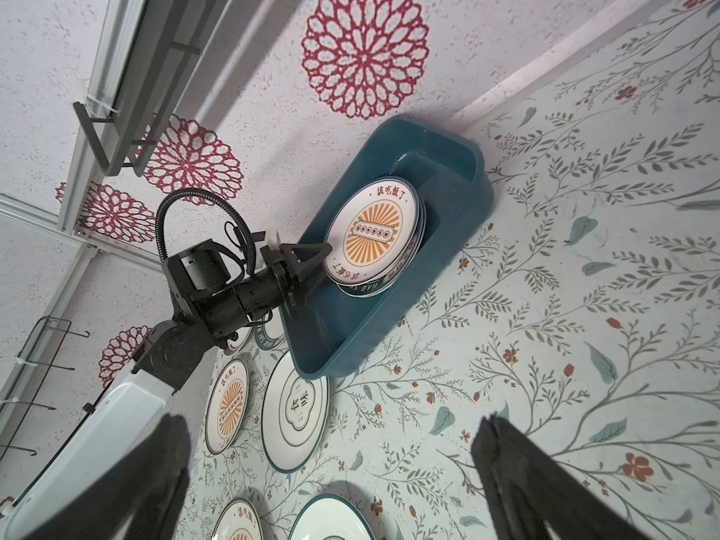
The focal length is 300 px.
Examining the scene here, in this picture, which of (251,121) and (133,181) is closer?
(251,121)

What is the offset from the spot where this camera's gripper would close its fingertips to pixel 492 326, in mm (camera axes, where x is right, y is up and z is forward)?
(147, -7, 237)

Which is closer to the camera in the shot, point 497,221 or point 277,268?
point 497,221

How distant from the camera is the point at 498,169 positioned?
15.53 inches

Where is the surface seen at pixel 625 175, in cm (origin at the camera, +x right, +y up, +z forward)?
(24.6, 8.3, 29.8)

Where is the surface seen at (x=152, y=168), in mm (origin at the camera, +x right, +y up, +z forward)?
(-406, 185, 555)

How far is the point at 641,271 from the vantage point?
0.873 ft

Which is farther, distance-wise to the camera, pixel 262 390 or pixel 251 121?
pixel 262 390

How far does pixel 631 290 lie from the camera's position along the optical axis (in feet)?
0.87

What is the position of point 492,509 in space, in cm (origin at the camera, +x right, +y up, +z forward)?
(4.1, -7.1, 10.0)

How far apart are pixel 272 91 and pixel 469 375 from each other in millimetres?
450

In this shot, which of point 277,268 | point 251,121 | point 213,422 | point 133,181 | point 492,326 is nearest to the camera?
point 492,326

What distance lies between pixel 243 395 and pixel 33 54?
2.033ft

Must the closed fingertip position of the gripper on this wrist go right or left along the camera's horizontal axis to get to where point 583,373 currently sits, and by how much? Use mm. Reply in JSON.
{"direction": "right", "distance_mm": 193}

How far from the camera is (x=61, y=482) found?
0.924 ft

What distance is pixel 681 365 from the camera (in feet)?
0.76

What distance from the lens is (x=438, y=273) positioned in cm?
38.8

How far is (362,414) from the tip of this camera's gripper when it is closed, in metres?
0.34

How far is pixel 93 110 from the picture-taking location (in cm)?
41.3

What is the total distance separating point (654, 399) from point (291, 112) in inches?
20.27

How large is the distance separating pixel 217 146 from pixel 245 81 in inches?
5.38

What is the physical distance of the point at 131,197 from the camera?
61.6cm

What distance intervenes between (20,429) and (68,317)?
212 millimetres

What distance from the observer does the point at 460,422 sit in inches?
12.59

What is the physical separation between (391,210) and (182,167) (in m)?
0.41

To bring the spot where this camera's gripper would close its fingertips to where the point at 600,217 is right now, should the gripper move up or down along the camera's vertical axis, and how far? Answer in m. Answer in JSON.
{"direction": "up", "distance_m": 0.095}

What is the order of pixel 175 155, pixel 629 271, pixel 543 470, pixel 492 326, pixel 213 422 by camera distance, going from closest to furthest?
pixel 543 470 < pixel 629 271 < pixel 492 326 < pixel 175 155 < pixel 213 422
